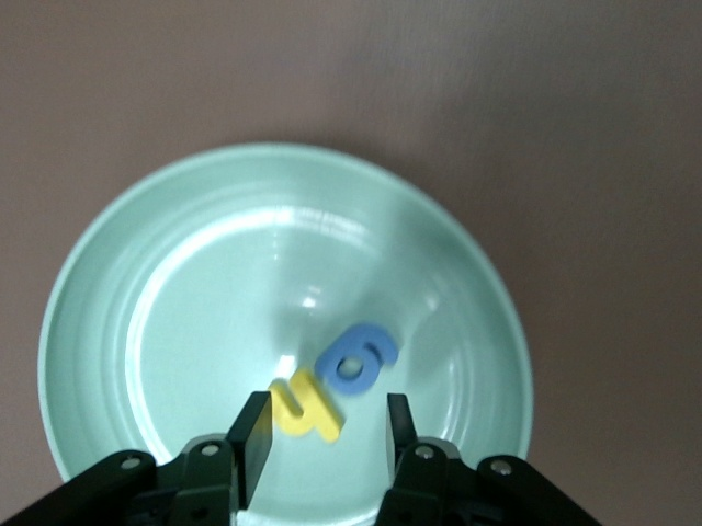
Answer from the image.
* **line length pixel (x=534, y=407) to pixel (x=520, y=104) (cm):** 12.8
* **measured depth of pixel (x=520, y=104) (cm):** 17.1
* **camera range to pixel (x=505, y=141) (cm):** 17.3
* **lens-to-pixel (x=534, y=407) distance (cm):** 18.5
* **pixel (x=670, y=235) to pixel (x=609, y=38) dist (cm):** 8.2
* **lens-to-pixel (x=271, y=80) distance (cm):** 18.0
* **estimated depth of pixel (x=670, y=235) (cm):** 17.1
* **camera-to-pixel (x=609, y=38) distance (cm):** 16.5
